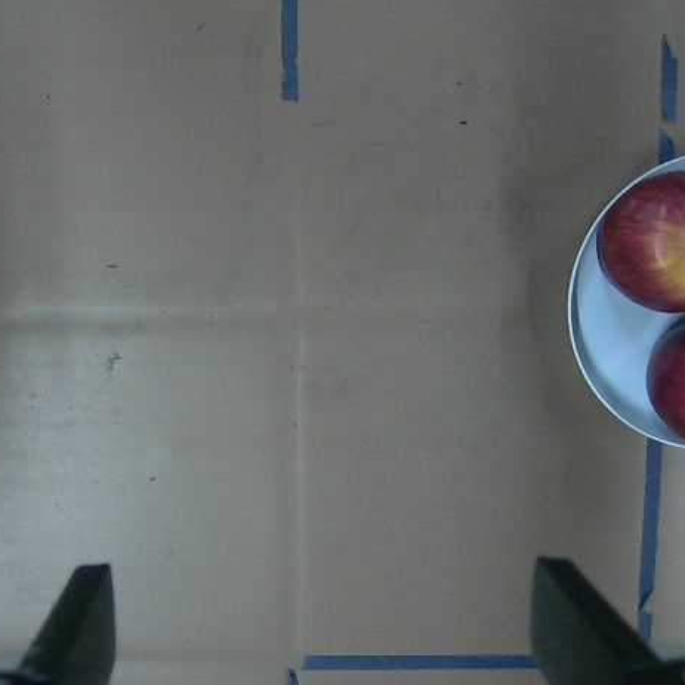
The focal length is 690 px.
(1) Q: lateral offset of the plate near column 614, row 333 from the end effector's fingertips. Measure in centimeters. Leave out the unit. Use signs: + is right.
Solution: 20.1
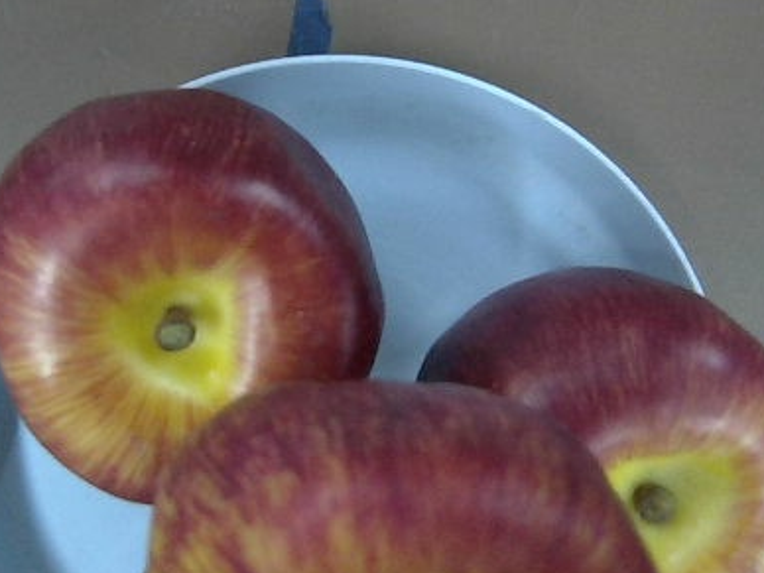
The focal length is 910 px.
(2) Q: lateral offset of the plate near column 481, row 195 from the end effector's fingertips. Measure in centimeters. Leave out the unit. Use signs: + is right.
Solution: 3.2
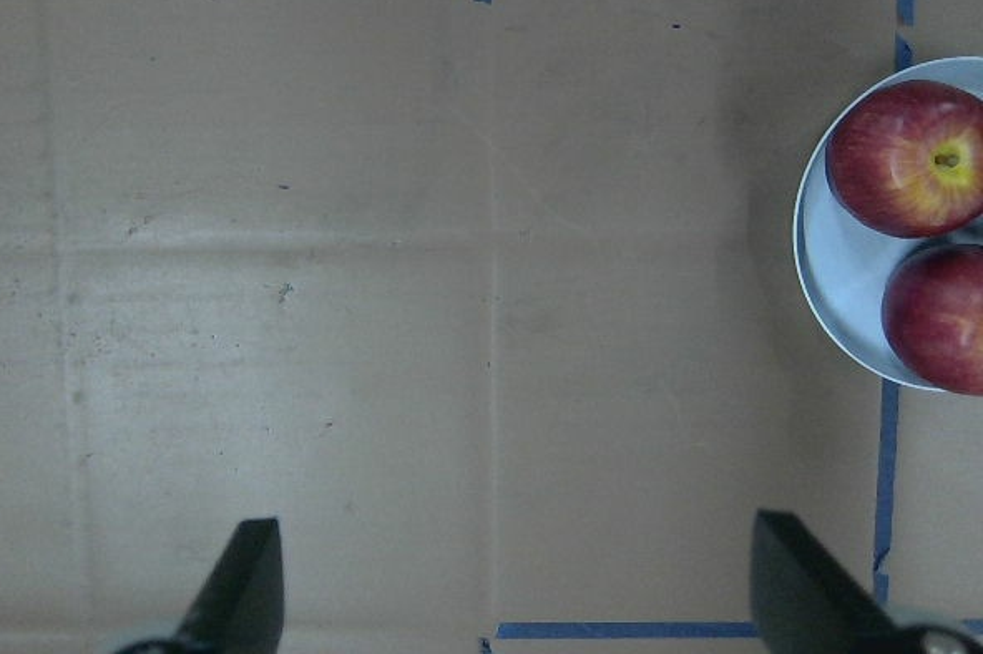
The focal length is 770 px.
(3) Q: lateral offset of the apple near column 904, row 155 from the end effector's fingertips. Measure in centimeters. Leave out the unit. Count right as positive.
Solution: 19.6
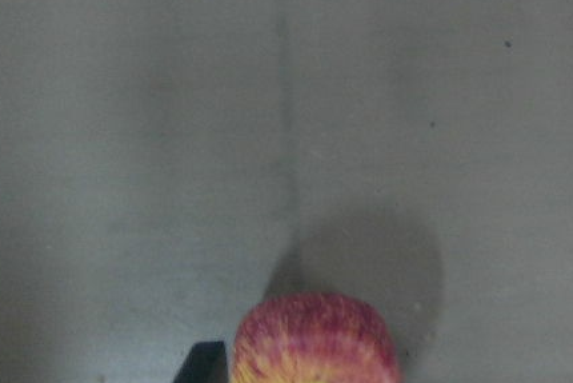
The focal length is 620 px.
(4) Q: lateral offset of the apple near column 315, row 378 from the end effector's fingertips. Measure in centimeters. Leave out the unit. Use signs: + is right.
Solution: -3.0
